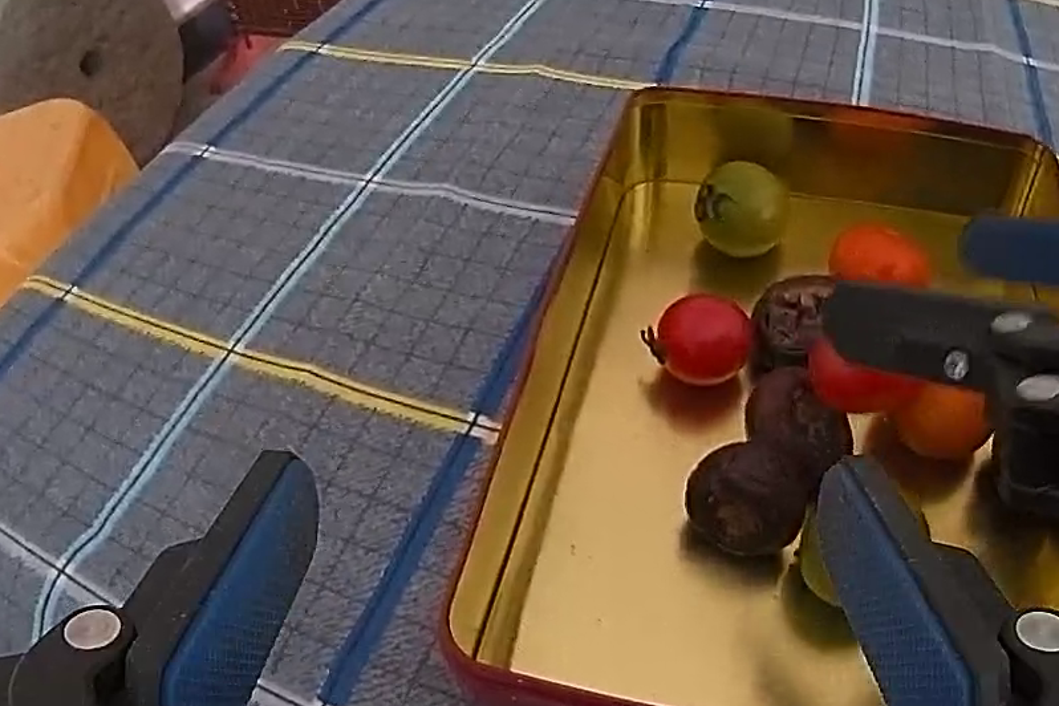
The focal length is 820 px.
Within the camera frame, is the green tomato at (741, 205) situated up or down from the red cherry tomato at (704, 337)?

Up.

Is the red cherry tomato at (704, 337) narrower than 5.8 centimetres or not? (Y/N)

Y.

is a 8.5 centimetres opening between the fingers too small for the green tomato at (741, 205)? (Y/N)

N.

